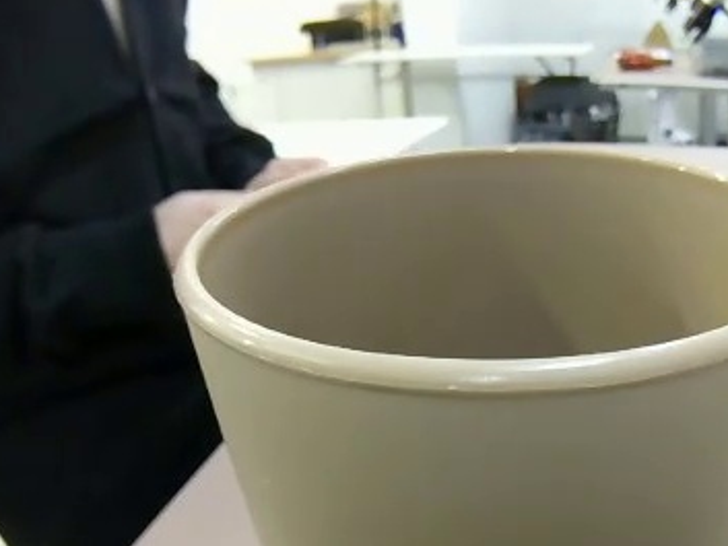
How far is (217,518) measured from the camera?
319 millimetres

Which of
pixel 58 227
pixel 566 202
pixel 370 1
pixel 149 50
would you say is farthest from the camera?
pixel 370 1

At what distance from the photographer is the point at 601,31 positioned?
4640 mm

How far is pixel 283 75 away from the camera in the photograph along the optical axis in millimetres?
4303

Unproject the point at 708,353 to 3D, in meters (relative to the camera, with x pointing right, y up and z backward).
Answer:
(0.029, -0.006, -0.059)

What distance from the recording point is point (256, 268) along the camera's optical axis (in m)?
0.107

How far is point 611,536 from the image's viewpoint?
65 millimetres

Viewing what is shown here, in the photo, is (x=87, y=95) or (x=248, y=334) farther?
(x=87, y=95)

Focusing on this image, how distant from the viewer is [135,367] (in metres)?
0.506

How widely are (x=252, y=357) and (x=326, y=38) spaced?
187.32 inches

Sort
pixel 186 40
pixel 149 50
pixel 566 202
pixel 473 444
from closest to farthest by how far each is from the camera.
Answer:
pixel 473 444, pixel 566 202, pixel 149 50, pixel 186 40

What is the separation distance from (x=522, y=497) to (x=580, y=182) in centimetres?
7.1

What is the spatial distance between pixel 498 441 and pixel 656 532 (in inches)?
0.84

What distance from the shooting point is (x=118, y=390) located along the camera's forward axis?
1.665 feet

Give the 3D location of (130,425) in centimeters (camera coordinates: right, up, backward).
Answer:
(-16.9, -10.6, -51.9)

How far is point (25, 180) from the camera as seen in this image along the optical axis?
1.498ft

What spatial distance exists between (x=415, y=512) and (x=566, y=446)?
1.5 centimetres

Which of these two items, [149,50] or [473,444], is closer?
[473,444]

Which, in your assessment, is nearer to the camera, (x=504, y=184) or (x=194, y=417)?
(x=504, y=184)

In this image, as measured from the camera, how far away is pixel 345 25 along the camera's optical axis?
4586mm

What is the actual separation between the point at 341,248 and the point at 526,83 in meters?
4.026

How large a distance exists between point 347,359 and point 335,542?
2.2cm

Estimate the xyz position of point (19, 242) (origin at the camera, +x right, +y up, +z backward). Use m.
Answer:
(-0.215, 0.023, -0.439)
